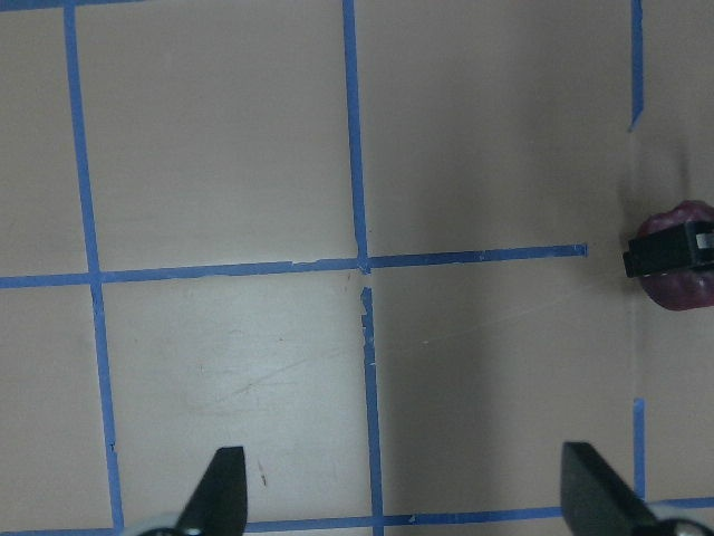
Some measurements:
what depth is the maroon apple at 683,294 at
397 mm

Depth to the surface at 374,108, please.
447 mm

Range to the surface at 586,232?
453 mm

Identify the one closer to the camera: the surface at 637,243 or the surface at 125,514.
the surface at 637,243

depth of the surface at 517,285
457 mm

